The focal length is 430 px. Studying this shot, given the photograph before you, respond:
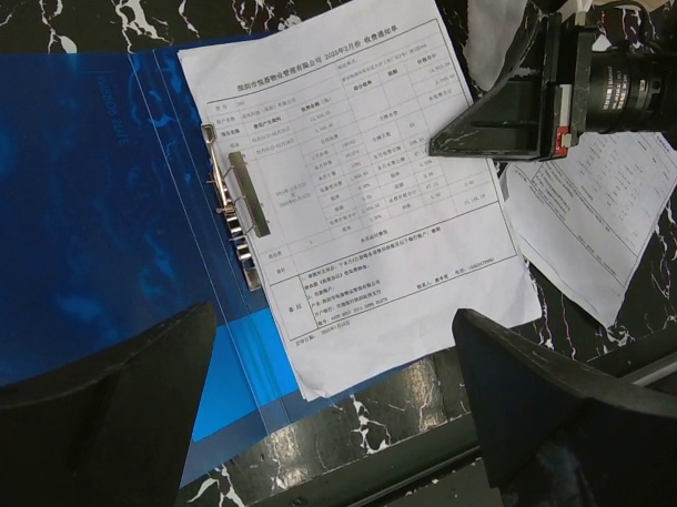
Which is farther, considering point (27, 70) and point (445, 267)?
point (445, 267)

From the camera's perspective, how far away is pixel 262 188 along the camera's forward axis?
0.36 metres

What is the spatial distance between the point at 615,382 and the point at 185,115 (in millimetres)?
342

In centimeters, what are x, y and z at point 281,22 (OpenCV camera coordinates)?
(-5.1, -20.5, 38.7)

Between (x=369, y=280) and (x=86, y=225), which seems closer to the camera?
(x=86, y=225)

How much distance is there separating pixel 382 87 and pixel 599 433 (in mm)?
394

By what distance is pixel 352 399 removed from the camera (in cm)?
36.4

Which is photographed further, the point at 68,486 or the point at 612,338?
the point at 612,338

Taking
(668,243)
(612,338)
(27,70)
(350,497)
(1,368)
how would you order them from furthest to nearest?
(668,243), (612,338), (350,497), (27,70), (1,368)

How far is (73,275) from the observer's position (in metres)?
0.30

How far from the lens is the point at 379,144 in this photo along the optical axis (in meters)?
0.40

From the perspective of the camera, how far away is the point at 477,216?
434 millimetres

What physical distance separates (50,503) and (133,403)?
0.078 ft

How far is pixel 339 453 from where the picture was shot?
0.35 m

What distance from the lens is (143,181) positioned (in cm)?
32.7

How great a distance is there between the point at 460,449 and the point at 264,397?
0.20 metres

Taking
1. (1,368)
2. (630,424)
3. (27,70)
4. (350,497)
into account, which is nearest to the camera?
(630,424)

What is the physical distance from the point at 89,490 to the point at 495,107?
337 mm

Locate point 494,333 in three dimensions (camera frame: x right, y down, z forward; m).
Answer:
(0.042, 0.022, 0.116)

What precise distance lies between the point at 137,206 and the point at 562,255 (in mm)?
423

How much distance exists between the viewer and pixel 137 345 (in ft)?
0.34

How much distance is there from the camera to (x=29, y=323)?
28.9 centimetres

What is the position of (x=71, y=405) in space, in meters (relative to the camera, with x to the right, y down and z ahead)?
(-0.043, 0.024, 0.068)
